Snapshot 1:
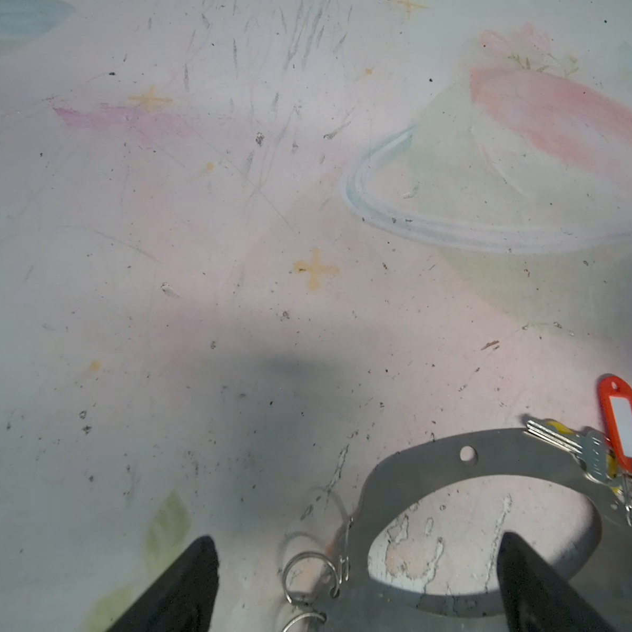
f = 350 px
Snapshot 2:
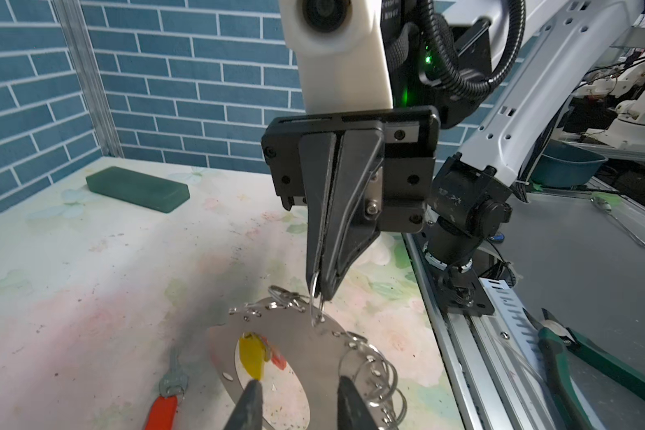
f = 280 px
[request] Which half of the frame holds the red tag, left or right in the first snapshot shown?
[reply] right
